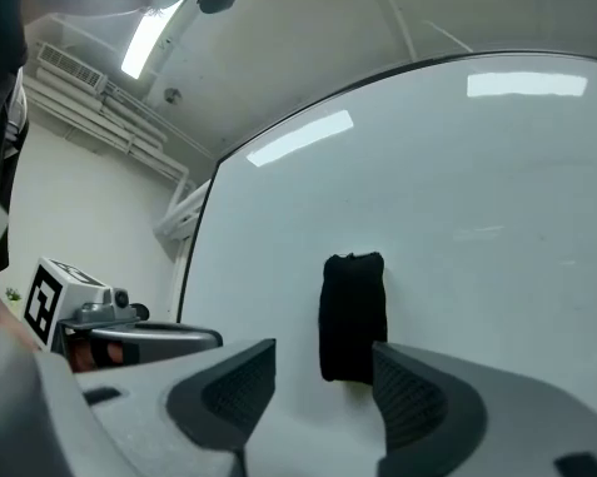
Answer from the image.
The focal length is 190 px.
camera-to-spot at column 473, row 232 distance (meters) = 0.12
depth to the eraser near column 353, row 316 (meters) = 0.13
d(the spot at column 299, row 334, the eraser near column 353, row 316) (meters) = 0.09
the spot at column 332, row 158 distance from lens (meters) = 0.26
